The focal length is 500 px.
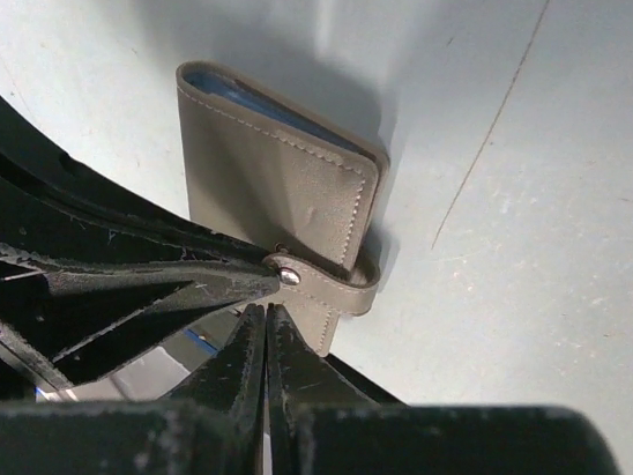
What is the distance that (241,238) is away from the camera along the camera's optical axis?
188 mm

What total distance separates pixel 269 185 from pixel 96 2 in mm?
102

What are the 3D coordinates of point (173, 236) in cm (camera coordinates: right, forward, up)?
(-4.4, 15.1, 0.0)

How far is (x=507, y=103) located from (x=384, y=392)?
0.149 m

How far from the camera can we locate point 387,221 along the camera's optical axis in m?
0.163

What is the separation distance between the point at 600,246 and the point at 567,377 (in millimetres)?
51

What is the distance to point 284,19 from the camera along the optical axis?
0.141 m

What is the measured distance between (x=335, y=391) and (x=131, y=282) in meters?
0.088

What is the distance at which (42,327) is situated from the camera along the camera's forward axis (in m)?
0.137

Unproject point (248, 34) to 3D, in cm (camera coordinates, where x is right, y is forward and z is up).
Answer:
(-2.1, 15.2, 6.2)

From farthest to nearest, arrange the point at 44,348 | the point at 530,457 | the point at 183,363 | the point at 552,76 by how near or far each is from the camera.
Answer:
the point at 183,363 > the point at 44,348 > the point at 552,76 > the point at 530,457

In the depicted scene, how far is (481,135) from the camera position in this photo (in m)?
0.128

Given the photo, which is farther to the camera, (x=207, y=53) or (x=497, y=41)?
(x=207, y=53)

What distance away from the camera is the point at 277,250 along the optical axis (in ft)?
0.579

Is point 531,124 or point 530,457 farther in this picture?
point 531,124

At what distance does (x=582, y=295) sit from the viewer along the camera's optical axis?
0.450 ft

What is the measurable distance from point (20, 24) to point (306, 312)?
195 millimetres

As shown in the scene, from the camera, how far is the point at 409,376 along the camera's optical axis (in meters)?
0.206

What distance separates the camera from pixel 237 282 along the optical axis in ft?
0.549

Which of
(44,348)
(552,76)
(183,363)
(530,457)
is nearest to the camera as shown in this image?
(530,457)

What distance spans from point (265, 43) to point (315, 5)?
23 mm

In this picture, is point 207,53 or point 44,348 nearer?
point 44,348

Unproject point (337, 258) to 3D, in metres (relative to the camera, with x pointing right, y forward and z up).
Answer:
(0.007, 0.168, -0.007)
